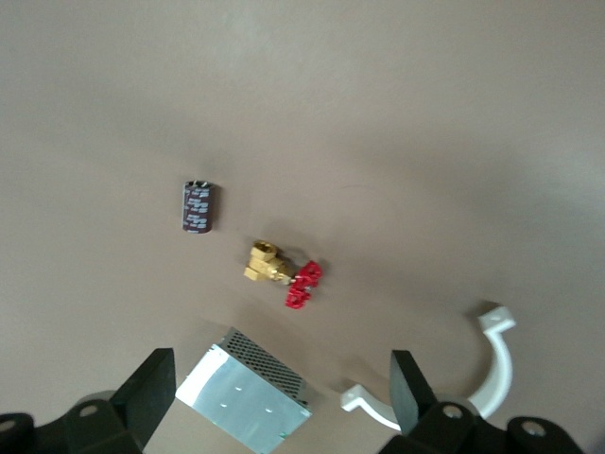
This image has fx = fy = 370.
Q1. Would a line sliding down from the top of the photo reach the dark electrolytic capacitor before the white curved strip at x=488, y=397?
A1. yes

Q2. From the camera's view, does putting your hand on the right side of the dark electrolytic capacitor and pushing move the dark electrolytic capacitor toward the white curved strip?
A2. no

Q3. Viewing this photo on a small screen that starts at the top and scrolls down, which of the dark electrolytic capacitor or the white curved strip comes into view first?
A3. the dark electrolytic capacitor

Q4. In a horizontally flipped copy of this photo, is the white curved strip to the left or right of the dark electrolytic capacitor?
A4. left

